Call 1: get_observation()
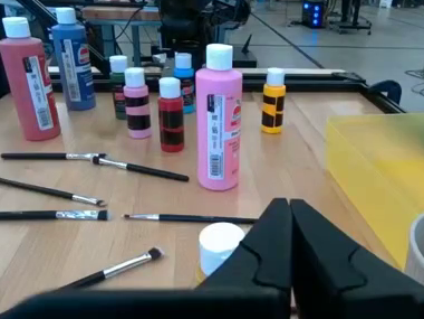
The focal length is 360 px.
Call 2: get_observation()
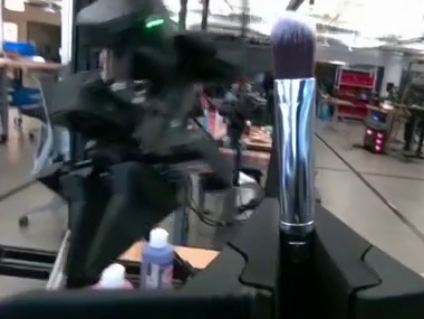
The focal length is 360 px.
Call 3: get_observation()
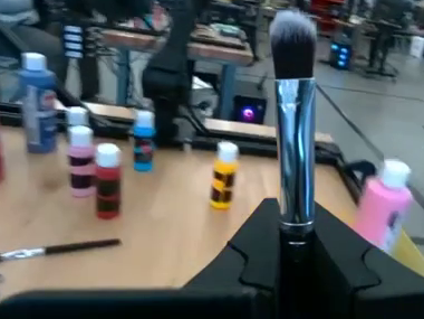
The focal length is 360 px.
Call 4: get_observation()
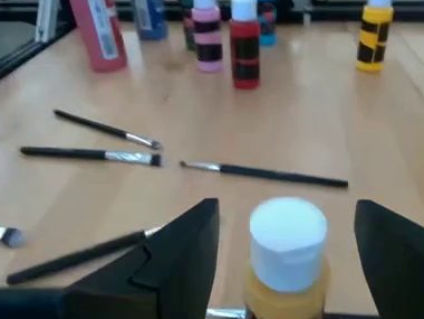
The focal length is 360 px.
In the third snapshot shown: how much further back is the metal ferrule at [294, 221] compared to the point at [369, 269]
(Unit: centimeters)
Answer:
2.1 centimeters.
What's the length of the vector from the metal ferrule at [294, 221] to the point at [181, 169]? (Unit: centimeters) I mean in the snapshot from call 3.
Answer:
58.3 centimeters.
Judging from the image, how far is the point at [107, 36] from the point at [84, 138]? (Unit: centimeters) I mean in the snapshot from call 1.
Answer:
152.4 centimeters.
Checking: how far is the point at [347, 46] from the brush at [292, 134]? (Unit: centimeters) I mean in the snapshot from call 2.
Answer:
579.1 centimeters.
